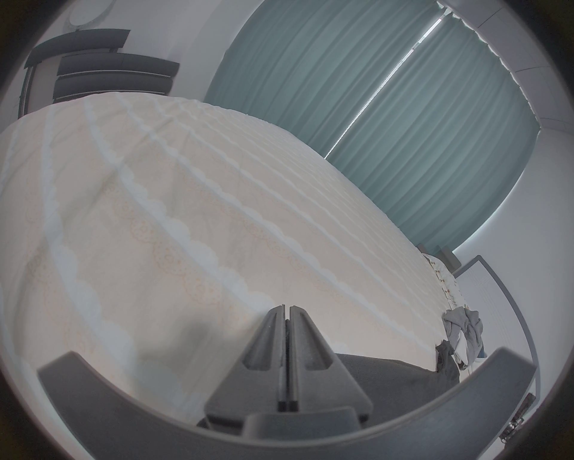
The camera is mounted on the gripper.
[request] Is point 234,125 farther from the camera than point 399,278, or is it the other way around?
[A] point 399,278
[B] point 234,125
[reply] B
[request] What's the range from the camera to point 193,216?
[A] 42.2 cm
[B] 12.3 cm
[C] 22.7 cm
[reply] B
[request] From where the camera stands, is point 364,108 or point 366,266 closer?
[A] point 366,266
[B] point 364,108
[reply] A
